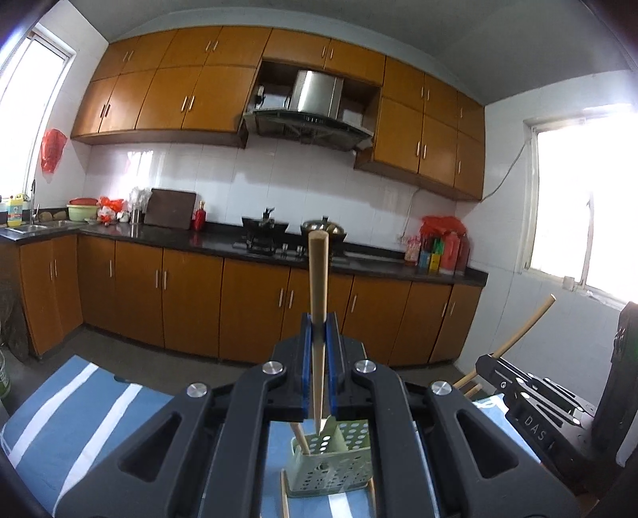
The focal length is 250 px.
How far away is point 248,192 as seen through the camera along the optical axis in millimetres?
1766

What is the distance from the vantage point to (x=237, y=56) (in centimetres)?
120.1

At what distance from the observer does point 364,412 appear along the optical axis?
65 mm

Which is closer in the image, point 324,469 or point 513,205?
point 324,469

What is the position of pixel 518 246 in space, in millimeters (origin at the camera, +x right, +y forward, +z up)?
(1477, 1357, 98)

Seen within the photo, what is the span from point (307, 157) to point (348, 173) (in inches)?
13.98

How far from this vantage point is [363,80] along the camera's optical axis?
4.645 feet

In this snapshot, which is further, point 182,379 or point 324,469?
point 182,379

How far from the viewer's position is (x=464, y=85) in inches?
61.99

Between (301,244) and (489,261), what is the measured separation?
59.21 inches

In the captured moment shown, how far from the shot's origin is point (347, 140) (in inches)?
61.98

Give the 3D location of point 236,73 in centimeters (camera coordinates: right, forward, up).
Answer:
(-55.7, 123.4, 126.1)

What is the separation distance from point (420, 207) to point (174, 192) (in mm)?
2076

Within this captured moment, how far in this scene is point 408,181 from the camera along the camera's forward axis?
1.90 metres

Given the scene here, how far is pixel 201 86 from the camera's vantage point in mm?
1207

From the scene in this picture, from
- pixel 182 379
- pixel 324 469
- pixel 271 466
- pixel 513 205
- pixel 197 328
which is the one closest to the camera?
pixel 324 469

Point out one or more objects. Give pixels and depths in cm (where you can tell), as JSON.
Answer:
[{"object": "green perforated holder", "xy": [331, 466], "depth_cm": 21.6}, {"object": "wooden chopstick", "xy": [318, 303]}]

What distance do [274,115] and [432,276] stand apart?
151.4 cm
